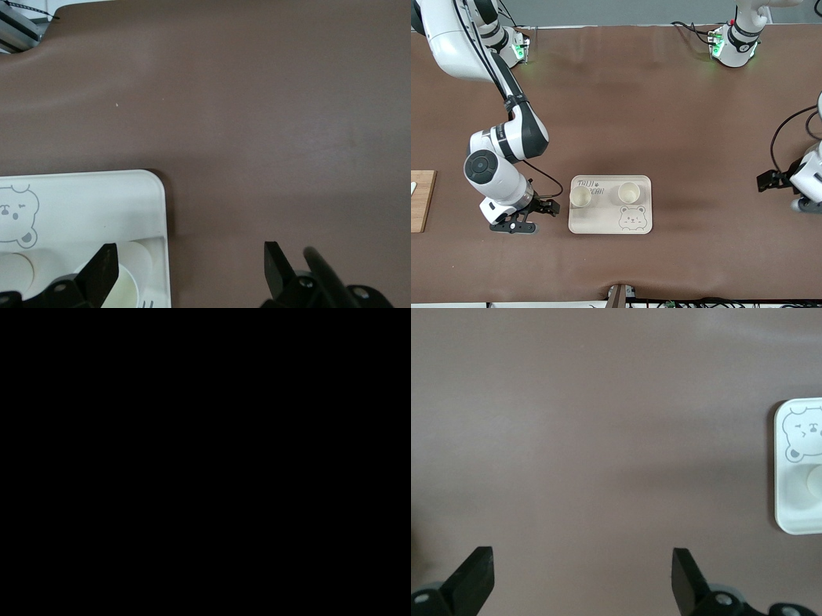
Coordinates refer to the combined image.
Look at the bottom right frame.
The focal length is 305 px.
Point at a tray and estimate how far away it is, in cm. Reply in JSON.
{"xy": [787, 517], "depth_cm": 50.0}
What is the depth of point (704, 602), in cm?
10.6
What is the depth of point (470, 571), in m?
0.13
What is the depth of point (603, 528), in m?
0.50
